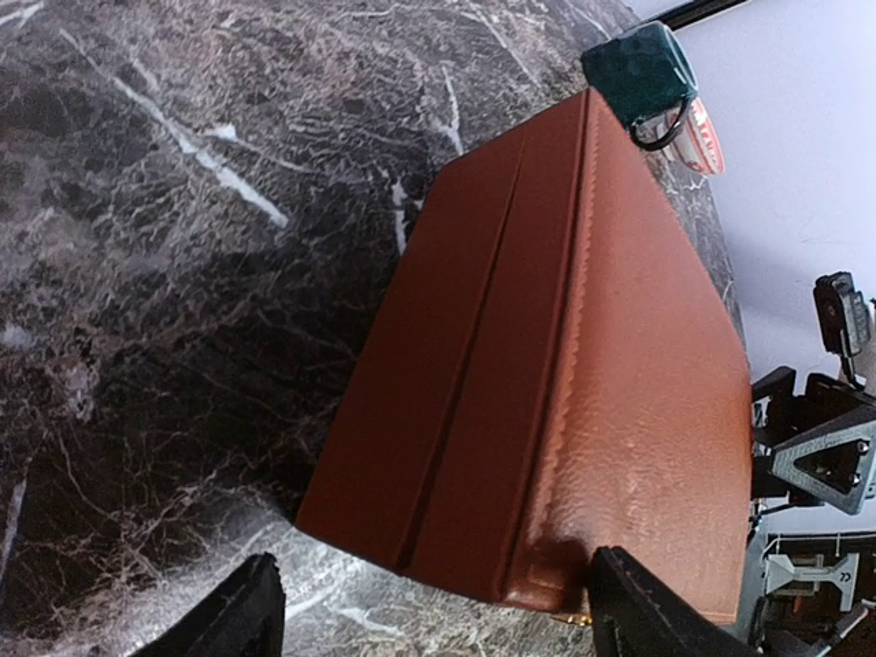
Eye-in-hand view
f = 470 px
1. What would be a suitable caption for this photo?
A robot's wrist camera looks down at a reddish-brown leathery object on a dark marbled surface.
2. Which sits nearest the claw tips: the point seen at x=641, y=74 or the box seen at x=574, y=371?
The box
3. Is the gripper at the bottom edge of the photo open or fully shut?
The gripper is open, with its two dark fingers apart.
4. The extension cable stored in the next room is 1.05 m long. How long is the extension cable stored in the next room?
1.05 m
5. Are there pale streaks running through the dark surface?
Yes, pale streaks run through the dark surface.
